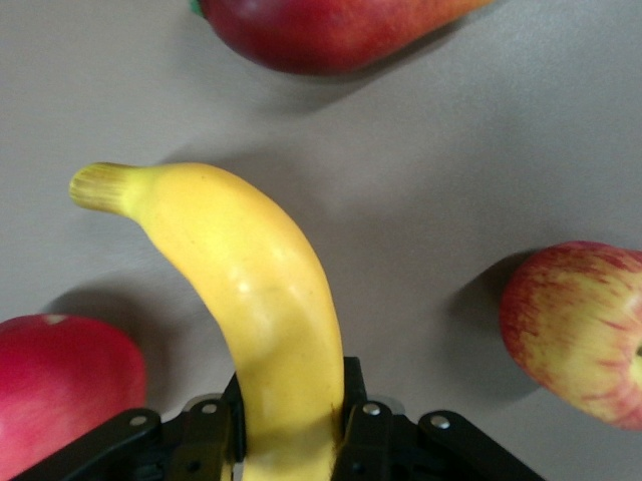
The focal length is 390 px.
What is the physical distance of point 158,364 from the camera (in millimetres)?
199

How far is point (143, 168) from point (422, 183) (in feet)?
0.400

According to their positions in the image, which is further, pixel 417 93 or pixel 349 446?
pixel 417 93

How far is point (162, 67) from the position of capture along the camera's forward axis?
175 mm

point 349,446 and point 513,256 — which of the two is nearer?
point 349,446

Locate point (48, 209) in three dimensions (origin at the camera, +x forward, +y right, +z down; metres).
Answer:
(0.184, -0.132, -0.017)

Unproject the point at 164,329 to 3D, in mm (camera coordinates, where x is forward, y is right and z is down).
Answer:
(196, -81, 43)

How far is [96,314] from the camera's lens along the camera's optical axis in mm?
194

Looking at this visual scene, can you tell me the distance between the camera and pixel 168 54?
17.4 centimetres

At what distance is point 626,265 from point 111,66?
22.7 centimetres

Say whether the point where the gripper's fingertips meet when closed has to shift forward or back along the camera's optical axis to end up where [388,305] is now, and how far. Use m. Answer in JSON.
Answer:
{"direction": "forward", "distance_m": 0.032}

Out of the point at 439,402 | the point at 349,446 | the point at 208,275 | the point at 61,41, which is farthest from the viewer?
the point at 439,402

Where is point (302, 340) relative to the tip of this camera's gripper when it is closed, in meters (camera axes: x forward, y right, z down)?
(-0.045, 0.004, -0.033)

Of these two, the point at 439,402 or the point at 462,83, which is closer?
the point at 462,83

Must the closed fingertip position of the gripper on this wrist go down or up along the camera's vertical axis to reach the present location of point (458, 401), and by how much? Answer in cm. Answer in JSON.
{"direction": "down", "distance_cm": 2.2}

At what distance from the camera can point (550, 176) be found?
0.188 m

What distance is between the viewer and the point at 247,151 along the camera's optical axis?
18.2 centimetres

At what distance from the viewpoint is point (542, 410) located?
209 mm

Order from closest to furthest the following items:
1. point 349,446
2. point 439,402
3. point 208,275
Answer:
point 349,446 < point 208,275 < point 439,402

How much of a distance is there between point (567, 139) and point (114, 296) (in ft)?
0.766

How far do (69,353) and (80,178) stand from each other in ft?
0.217

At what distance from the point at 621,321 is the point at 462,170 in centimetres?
8.9

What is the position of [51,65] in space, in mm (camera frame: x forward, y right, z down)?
(173, -123, -81)

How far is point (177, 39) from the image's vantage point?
173mm

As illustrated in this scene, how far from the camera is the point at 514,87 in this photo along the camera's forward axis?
18.0 cm

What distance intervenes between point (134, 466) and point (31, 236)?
13.8cm

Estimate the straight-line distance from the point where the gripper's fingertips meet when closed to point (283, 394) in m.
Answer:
0.047
